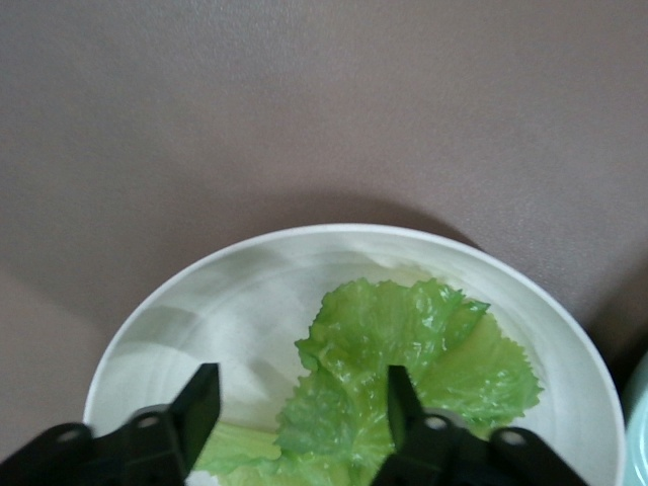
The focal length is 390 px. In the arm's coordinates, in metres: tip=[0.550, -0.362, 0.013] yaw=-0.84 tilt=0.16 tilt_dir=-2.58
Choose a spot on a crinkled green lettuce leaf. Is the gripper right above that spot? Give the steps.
Crinkled green lettuce leaf: pixel (415, 334)
Spot straight below the gripper: (302, 395)
Gap right in the image ≈ 0.044 m
Gap up in the image ≈ 0.031 m
Image right, in the arm's axes = (cos(yaw), sin(yaw)) = (cos(-0.84), sin(-0.84)) = (0.667, -0.745)
Image up, in the arm's axes = (-sin(yaw), cos(yaw)) = (0.745, 0.667)
Move = gap right × image right + gap up × image up = 0.044 × (0.667, -0.745) + 0.031 × (0.745, 0.667) = (0.052, -0.012) m
Goal = tip + move = (0.550, -0.362) + (0.052, -0.012) = (0.602, -0.374) m
Length of the move = √(0.052² + (-0.012)²) = 0.053 m
Lined up (within 0.02 m)? 0.053 ≥ 0.02, so no
